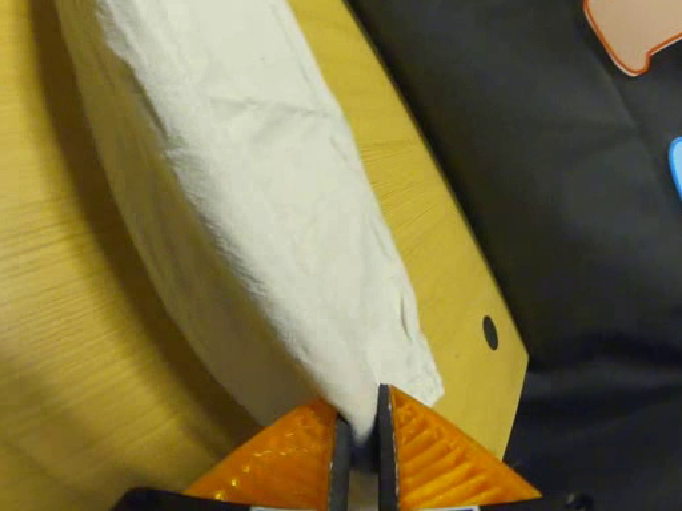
Question: The surface at column 486, row 244: how much farther than the surface at column 588, row 230, in inches?
Answer: 4.3 in

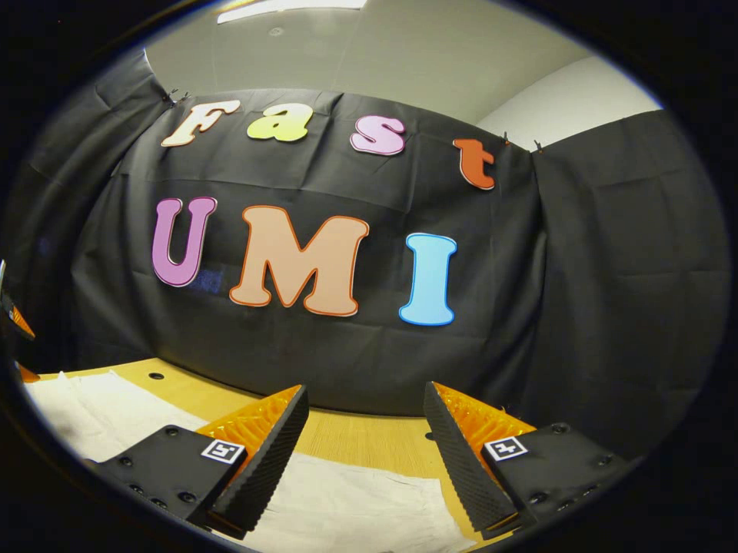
Question: The surface at column 565, row 200: how much farther than the surface at column 218, row 407, in inches?
Answer: 8.7 in

